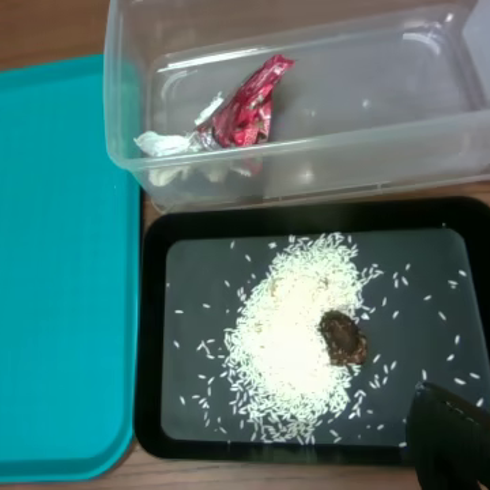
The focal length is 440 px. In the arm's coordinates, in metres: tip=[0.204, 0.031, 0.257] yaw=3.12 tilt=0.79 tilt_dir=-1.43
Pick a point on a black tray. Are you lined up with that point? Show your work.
Black tray: at (432, 233)
Where the gripper would land, going straight down: (250, 404)
Offset right in the image ≈ 0.153 m
Offset up in the image ≈ 0.132 m
Image right, in the arm's axes = (cos(yaw), sin(yaw)) = (cos(3.12), sin(3.12)) = (-1.000, 0.022)
Image up, in the arm's axes = (-sin(yaw), cos(yaw)) = (-0.022, -1.000)
Move = offset right * image right + offset up * image up = 0.153 * (-1.000, 0.022) + 0.132 * (-0.022, -1.000) = (-0.156, -0.129) m
New position = tip + move = (0.204, 0.031) + (-0.156, -0.129) = (0.048, -0.098) m
Distance to move = sqrt((-0.156)^2 + (-0.129)^2) = 0.202 m
Lined up (within 0.02 m)? 0.202 >= 0.02, so no
